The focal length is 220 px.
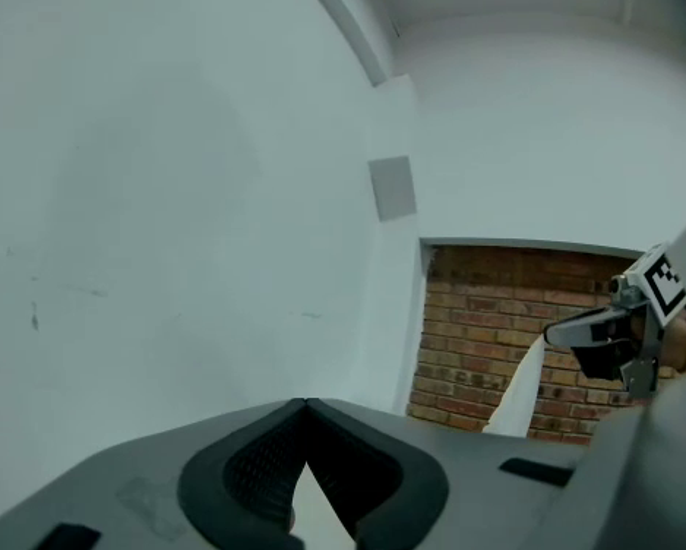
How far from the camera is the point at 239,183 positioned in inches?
11.40

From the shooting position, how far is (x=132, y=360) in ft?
0.523

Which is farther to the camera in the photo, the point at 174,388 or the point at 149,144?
the point at 174,388

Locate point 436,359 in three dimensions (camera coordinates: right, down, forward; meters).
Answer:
(0.377, 0.323, 0.829)

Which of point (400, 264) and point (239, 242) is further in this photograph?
point (400, 264)

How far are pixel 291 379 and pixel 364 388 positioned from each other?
39.0 cm

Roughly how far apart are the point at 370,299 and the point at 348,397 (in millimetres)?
344

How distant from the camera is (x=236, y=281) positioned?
29.3 cm

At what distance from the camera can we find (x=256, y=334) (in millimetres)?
329

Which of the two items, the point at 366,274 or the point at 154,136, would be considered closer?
the point at 154,136

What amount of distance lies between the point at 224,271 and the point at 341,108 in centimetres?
59.3

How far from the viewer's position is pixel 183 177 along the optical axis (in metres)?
0.213

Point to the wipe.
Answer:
(517, 400)

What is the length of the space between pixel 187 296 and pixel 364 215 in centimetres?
60.4

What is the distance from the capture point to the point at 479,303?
2.680ft

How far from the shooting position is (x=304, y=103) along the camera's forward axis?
0.425 metres

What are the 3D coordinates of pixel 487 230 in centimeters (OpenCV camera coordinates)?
(49.8, -15.5, 71.8)

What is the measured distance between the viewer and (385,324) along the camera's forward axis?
2.461 ft
